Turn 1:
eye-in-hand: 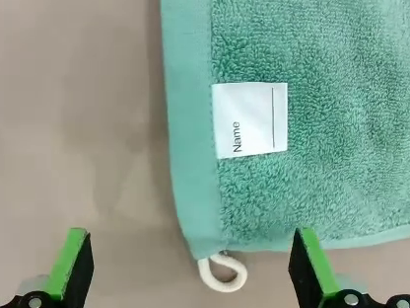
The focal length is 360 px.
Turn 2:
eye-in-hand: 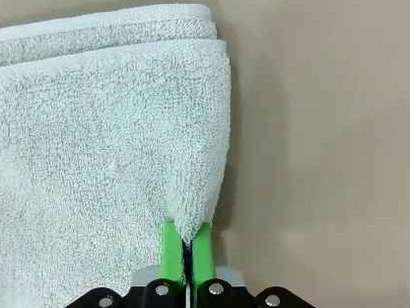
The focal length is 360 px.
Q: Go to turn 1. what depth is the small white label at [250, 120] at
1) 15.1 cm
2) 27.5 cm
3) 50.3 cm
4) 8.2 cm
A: 1)
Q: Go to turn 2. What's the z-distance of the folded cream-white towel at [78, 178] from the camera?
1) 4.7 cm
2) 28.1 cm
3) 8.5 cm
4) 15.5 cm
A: 4)
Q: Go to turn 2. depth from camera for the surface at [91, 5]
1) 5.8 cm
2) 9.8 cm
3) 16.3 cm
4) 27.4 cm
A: 3)
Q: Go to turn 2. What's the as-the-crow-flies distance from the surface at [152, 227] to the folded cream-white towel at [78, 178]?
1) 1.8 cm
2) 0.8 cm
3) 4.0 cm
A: 3)
